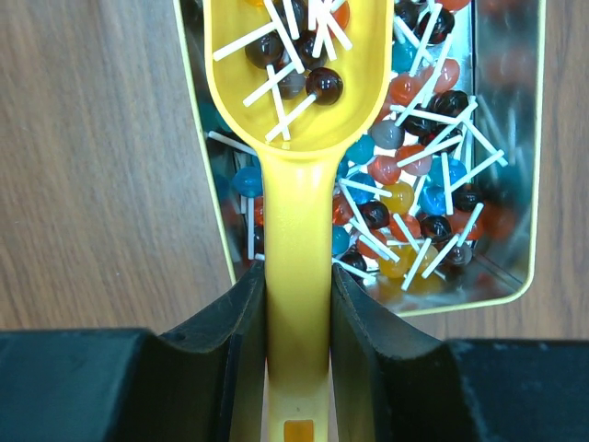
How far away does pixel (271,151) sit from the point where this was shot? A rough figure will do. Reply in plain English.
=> Somewhere near 11 centimetres.
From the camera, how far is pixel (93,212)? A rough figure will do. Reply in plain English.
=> Looks like 18 centimetres.
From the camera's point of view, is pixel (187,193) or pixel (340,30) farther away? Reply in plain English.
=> The farther one is pixel (187,193).
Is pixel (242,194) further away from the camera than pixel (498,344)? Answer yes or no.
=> Yes.
